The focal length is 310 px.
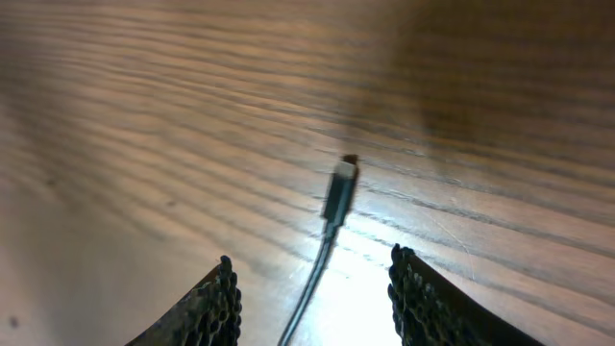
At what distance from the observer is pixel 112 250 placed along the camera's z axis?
0.742 ft

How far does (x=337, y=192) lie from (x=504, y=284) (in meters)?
0.081

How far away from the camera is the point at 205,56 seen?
164mm

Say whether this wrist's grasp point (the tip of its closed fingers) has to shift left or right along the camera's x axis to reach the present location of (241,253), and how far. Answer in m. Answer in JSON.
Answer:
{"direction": "left", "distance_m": 0.036}

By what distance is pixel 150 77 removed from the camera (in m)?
0.181

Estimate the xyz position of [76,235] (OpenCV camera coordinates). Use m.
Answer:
(-0.177, 0.050, 0.239)

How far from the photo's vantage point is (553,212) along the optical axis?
12.0 centimetres

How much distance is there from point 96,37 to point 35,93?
0.079 m

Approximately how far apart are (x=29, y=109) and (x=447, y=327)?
0.297 metres

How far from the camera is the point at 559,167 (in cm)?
11.6

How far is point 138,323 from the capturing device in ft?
0.763

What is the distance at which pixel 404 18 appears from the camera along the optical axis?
4.94 inches

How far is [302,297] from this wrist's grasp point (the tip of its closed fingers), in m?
0.085

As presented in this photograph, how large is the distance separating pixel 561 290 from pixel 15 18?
1.152 ft

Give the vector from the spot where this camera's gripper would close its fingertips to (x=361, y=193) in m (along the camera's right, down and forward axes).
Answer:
(0.027, -0.024, 0.052)

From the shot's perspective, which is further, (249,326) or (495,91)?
(249,326)

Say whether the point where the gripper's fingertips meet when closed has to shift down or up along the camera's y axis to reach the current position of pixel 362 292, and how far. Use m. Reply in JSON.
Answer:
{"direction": "down", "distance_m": 0.026}

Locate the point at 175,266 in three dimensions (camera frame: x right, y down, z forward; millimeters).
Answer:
(-85, 63, 205)

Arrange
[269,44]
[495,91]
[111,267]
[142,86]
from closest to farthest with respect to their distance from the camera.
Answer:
[495,91] → [269,44] → [142,86] → [111,267]

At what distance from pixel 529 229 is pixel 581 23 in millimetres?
76

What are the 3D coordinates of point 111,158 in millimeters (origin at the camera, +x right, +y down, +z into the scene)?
(-129, -9, 207)

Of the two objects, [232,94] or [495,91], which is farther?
[232,94]

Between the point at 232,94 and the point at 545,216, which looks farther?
the point at 232,94

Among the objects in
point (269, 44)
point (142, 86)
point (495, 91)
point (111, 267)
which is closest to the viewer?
point (495, 91)

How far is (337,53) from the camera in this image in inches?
5.43

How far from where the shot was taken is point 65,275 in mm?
256

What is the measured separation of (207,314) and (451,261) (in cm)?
10.9
